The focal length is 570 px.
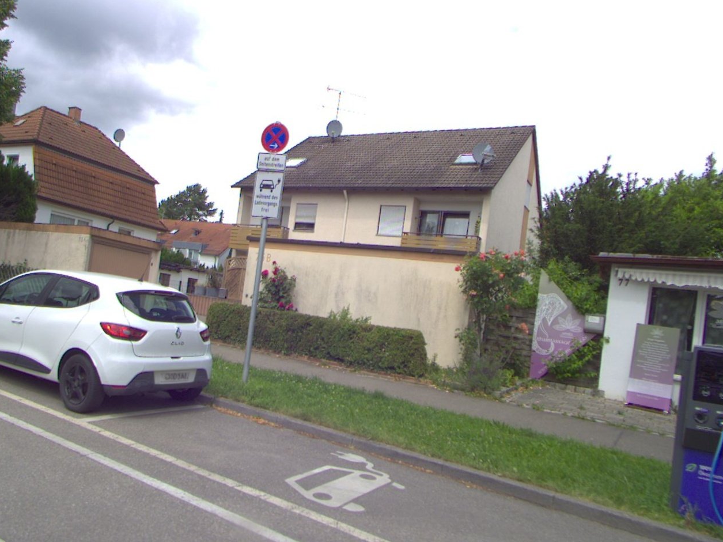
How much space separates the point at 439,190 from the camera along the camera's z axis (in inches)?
933

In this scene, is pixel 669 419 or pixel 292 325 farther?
pixel 292 325

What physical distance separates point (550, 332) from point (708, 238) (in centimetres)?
880

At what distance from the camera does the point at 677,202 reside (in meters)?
18.0

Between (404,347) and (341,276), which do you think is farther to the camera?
(341,276)

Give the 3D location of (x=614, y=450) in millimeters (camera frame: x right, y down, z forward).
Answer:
(2935, 2034, 6970)

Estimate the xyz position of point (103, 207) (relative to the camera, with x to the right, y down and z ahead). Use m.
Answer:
(-13.84, -3.32, 29.30)

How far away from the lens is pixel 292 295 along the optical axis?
13.6 m

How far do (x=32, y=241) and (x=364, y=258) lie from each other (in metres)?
12.5

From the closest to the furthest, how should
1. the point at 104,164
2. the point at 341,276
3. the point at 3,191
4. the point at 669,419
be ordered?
the point at 669,419 → the point at 341,276 → the point at 3,191 → the point at 104,164

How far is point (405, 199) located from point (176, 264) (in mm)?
17038

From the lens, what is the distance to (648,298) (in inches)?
453

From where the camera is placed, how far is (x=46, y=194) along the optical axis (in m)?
26.1

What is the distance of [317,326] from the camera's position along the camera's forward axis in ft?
37.8

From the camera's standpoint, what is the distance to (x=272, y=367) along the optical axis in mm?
10449

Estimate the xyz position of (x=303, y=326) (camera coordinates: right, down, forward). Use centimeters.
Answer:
(-122, 112, 1170)

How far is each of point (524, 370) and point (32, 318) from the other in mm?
9269

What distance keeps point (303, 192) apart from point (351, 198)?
8.44 ft

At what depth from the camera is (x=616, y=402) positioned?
11140 millimetres

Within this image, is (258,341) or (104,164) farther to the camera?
(104,164)

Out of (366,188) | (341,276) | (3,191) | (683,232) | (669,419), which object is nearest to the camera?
(669,419)

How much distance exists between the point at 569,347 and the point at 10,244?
18.1 metres

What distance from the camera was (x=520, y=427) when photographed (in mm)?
7809
